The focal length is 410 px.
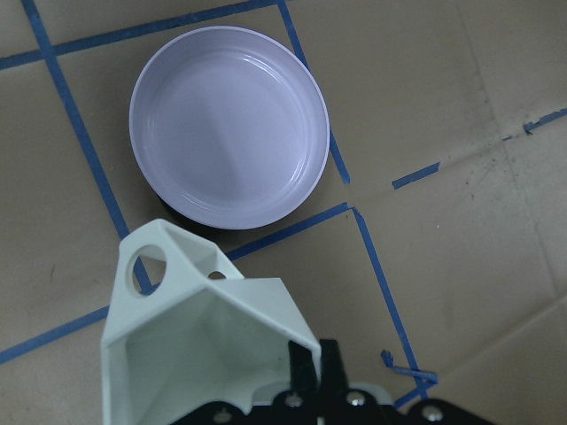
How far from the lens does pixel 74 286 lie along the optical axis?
1.230 ft

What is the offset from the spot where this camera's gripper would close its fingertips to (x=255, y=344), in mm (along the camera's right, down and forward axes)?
(-26, 0, 18)

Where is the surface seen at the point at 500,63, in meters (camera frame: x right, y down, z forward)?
(0.288, -0.200, 0.550)

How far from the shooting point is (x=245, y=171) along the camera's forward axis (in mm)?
426

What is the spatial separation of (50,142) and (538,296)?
0.616m

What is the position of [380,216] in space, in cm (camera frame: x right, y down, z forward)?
(11.0, 0.5, 48.2)

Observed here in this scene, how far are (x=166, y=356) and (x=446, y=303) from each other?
43.0cm

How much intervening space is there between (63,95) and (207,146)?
0.138m

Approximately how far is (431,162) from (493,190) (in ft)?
0.343

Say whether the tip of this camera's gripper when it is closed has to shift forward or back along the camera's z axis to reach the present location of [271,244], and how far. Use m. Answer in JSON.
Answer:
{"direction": "forward", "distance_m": 0.277}

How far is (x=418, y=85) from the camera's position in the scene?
1.657ft

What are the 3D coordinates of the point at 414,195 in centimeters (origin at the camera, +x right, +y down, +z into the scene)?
(15.4, -2.0, 49.8)

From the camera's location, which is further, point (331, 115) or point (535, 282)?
point (535, 282)

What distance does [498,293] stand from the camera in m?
0.537

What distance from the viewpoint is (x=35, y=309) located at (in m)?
0.364

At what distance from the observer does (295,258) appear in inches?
17.55

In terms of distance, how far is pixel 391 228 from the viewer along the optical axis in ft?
1.595

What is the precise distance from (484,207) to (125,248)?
0.469 m

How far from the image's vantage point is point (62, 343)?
0.370m

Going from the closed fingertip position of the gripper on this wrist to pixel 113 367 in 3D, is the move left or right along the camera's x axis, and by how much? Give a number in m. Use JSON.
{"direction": "left", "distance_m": 0.076}

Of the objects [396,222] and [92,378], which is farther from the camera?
[396,222]

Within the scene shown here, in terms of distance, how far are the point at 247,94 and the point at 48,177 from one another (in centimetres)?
20.6

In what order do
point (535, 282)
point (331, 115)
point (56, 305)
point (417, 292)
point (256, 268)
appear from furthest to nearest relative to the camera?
1. point (535, 282)
2. point (417, 292)
3. point (331, 115)
4. point (256, 268)
5. point (56, 305)

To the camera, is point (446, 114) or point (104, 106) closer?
point (104, 106)

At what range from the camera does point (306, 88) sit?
0.439 meters

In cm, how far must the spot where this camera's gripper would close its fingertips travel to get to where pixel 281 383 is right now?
3.2

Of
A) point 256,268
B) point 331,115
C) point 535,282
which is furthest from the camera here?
point 535,282
